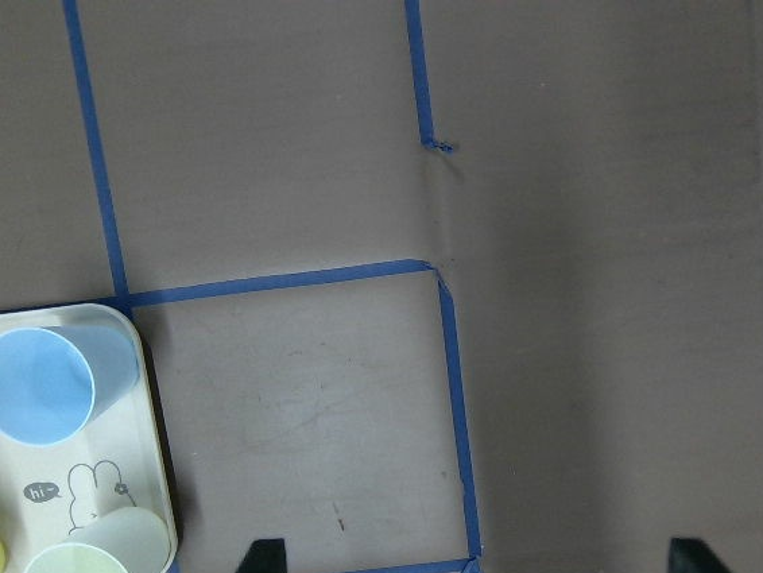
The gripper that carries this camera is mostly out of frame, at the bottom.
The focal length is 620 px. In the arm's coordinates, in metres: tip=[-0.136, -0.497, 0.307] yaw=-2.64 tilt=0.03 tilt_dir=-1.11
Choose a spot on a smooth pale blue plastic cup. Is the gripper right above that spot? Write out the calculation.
Smooth pale blue plastic cup: at (64, 374)
Spot straight below the gripper: (454, 366)
Gap right in the picture ≈ -0.289 m
Gap up in the picture ≈ 0.002 m
Picture right, in the arm's axes = (cos(yaw), sin(yaw)) = (cos(-2.64), sin(-2.64)) = (-0.877, -0.481)
Picture up, in the arm's axes = (-sin(yaw), cos(yaw)) = (0.481, -0.877)
Move = gap right · picture right + gap up · picture up = -0.289 · (-0.877, -0.481) + 0.002 · (0.481, -0.877) = (0.254, 0.137) m
Target = tip + move = (-0.136, -0.497) + (0.254, 0.137) = (0.118, -0.360) m
Distance to move = √(0.254² + 0.137²) = 0.289 m
Lined up (within 0.02 m)? 0.289 ≥ 0.02, so no
